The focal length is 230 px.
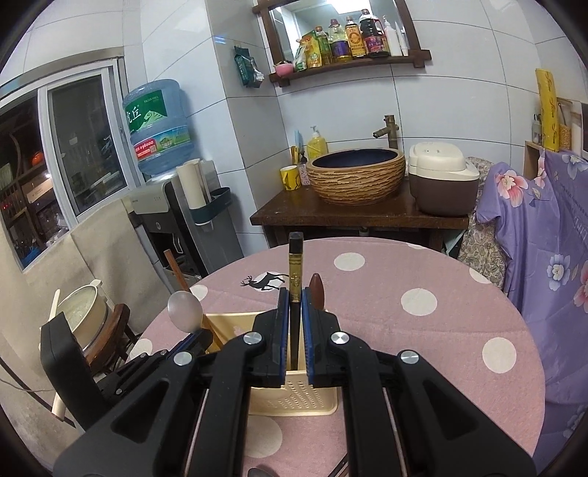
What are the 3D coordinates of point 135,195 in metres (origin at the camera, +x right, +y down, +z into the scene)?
(-0.671, -0.176, 0.772)

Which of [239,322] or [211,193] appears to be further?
[211,193]

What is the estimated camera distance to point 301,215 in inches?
30.85

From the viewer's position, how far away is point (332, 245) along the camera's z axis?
57.5cm

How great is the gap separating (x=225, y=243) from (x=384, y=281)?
75.8 centimetres

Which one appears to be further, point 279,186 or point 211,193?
point 279,186

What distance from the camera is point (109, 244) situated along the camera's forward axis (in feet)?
2.436

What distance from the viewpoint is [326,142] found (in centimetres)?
104.8

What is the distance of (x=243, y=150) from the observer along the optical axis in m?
0.829

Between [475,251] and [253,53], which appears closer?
[475,251]

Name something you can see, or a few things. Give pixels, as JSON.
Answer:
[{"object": "black chopstick", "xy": [294, 264]}]

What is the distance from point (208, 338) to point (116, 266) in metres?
0.923

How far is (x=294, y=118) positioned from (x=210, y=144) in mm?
458

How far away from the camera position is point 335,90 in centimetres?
88.7

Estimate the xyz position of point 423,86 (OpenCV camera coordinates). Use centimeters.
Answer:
(56.7, -66.5, 70.7)

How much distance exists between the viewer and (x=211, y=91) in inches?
27.78

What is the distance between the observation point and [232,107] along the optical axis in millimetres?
744

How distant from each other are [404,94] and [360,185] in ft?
1.839
